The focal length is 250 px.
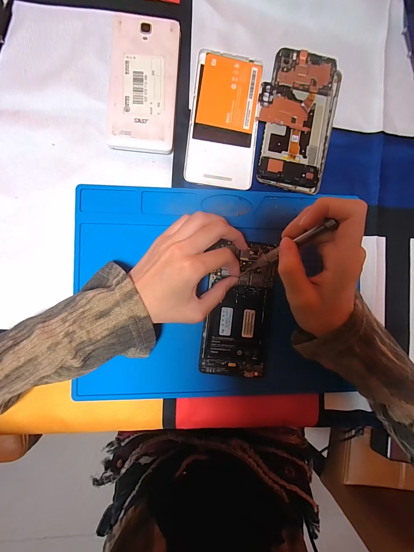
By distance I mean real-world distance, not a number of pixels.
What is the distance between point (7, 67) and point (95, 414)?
380 mm

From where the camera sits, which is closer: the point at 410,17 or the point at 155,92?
the point at 155,92

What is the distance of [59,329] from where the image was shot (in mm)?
217

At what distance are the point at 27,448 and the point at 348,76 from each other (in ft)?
2.93

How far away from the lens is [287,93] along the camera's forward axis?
278 millimetres

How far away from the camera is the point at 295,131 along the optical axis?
0.28 m

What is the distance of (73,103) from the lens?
0.867 ft

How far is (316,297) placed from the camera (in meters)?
0.19

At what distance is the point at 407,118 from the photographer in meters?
0.30

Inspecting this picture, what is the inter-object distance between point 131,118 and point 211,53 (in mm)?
120

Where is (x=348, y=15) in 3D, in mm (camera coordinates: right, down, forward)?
(165, -304, 289)

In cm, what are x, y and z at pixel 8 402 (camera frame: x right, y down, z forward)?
(-18.4, 11.7, 22.9)

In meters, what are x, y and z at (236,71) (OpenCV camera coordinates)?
(0.033, -0.231, 0.280)

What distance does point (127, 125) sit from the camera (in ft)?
0.86

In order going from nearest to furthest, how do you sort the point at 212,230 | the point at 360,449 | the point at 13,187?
the point at 212,230 < the point at 13,187 < the point at 360,449

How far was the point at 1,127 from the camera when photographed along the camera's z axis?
0.837ft

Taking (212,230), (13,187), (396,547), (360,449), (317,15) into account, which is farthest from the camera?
(360,449)

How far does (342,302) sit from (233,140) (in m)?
0.21

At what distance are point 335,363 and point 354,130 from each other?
27.1 centimetres

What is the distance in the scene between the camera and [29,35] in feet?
0.87

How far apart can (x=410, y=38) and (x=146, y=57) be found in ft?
1.04

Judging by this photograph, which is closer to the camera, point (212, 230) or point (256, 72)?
point (212, 230)

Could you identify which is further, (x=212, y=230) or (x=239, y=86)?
(x=239, y=86)
